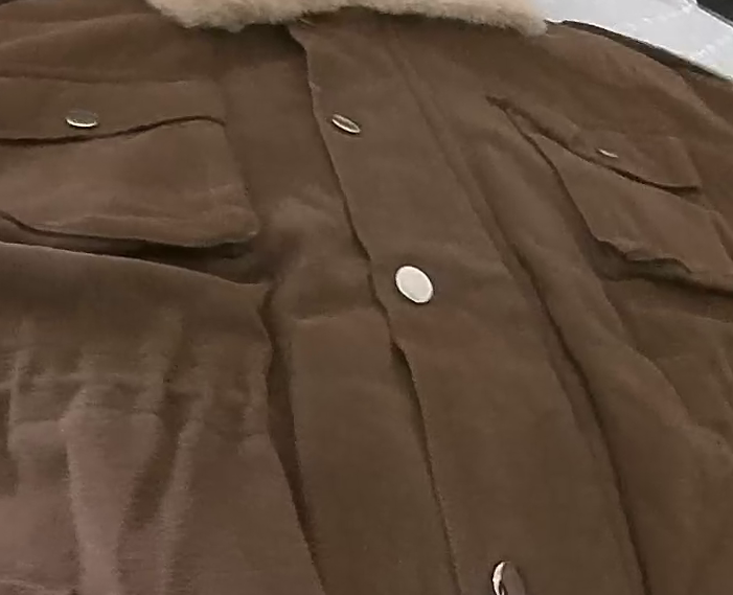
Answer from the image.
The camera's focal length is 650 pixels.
point-to-point distance the surface at column 146, row 181–the large brown cloth coat near column 185, row 396 - 12.0 cm
the silver snap button near column 508, row 580 depth from viewpoint - 17.2 cm
measured depth of the surface at column 76, row 391 - 17.9 cm
the surface at column 56, row 585 camera depth - 13.8 cm
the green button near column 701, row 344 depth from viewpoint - no green button in view
